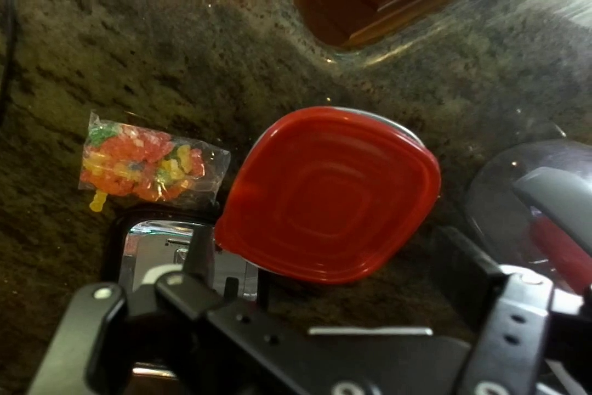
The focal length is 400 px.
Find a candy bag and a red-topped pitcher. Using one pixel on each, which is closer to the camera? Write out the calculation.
Candy bag: pixel (140, 163), depth ≈ 38.3 cm
Red-topped pitcher: pixel (510, 203), depth ≈ 42.7 cm
Compare the depths: 38.3 < 42.7
Closer to the camera: candy bag
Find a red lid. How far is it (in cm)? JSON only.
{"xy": [334, 194], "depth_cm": 32.3}
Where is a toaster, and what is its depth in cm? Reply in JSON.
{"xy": [159, 241], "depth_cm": 38.3}
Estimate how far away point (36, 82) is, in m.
0.354
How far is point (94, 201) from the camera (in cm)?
42.5
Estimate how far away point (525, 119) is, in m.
0.385
